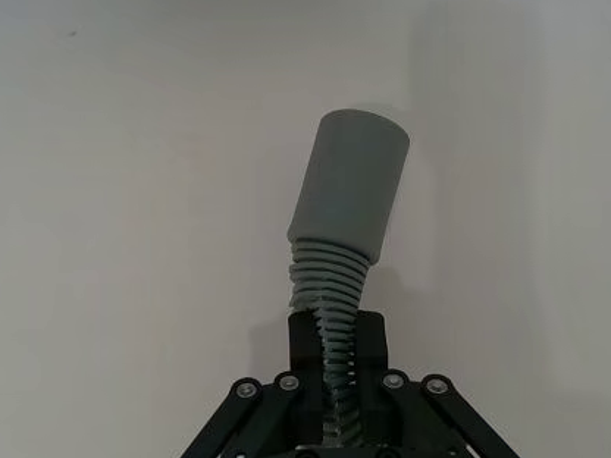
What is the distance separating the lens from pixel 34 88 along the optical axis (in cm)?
22.6

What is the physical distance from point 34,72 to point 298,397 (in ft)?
0.549

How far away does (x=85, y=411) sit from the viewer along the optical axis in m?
0.193

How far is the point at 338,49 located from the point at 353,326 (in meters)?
0.123

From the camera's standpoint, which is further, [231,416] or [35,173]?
[35,173]

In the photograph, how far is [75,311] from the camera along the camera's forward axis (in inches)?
7.97

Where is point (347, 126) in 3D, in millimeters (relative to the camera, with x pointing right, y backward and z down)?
(13, -185, -32)

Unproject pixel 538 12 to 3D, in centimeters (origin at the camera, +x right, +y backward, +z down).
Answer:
(9.9, -24.9, -9.2)

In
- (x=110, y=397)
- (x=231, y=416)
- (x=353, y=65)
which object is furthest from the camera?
(x=353, y=65)

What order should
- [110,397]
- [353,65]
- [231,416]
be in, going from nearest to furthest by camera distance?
[231,416] < [110,397] < [353,65]

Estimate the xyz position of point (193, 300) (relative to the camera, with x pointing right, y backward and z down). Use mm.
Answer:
(-40, -206, 26)

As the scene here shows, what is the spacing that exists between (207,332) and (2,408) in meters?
0.073

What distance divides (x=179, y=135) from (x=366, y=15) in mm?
93

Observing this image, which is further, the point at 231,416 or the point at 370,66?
the point at 370,66

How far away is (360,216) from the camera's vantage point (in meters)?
0.180

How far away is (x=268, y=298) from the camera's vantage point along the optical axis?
0.683 ft

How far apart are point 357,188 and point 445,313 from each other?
2.47 inches

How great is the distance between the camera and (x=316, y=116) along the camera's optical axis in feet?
0.757

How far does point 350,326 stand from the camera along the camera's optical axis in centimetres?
17.1

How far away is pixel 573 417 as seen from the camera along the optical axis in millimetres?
201

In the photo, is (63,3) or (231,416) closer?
(231,416)

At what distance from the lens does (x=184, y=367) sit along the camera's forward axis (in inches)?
7.85

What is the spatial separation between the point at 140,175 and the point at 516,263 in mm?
146
